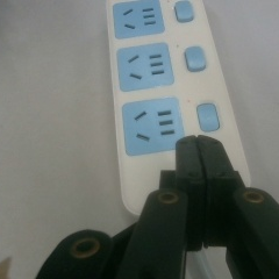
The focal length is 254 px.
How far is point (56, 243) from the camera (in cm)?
15.3
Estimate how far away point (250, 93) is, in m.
0.188
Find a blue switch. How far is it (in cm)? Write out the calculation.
Pixel: (207, 116)
Edge pixels: (204, 103), (211, 130)
Size in the image = √((211 − 204)² + (130 − 103)²) = 28 px
True size ≈ 1.7 cm
Distance = focal length × true size / size in the image = 254 × 1.7 / 28 = 15.4 cm
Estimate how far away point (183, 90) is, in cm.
15.7
